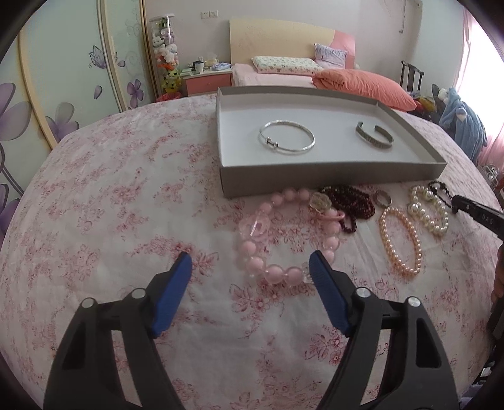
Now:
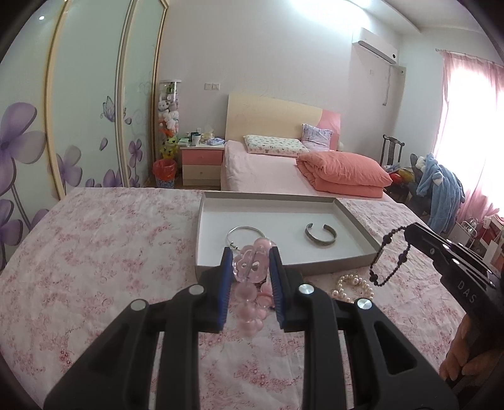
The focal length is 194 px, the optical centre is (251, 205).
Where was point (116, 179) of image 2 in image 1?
hidden
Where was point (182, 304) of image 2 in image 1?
on the gripper
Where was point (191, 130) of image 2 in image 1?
[193, 60]
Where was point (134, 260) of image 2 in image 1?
[128, 186]
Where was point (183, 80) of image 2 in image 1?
[175, 13]
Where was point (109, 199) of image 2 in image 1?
[101, 130]
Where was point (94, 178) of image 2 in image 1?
hidden
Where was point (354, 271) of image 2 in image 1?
[422, 183]
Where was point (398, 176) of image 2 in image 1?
[419, 103]
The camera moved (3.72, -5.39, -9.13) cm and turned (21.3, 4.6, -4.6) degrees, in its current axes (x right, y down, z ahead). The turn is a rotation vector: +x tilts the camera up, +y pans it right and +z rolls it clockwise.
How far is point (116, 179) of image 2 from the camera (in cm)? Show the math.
In image 1: hidden, so can't triangulate
Depth by eye ≈ 128.6 cm
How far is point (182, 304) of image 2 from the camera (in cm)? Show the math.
In image 1: it moves with the camera, so can't triangulate
Depth by eye ≈ 6.4 cm
